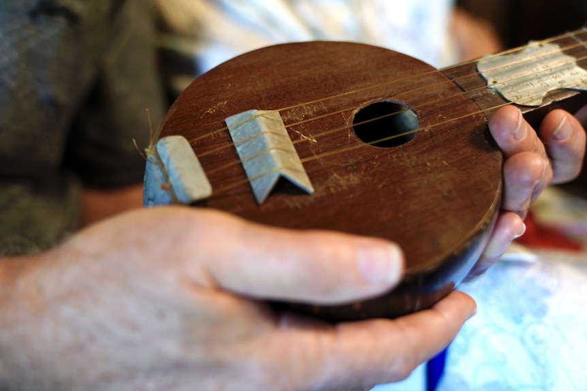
The estimated depth of the sound hole near column 385, row 124 from the camera is 0.295 m.
The distance from the sound hole near column 385, row 124 to the string anchor near column 266, row 151 is 0.068 m.
Measured point to point, the point at column 270, row 171 and the point at column 231, row 188 are 0.014 m apart.
Of the point at column 12, row 200 and the point at column 231, row 188, the camera is farther from the point at column 12, row 200.
Of the string anchor near column 266, row 151 and the point at column 234, row 254, the camera is closer to the point at column 234, row 254.
Along the camera's viewing axis, the point at column 270, row 171 is 0.241 m out.
Going straight from the point at column 234, row 254 to the point at column 12, row 200 covers 0.193 m.
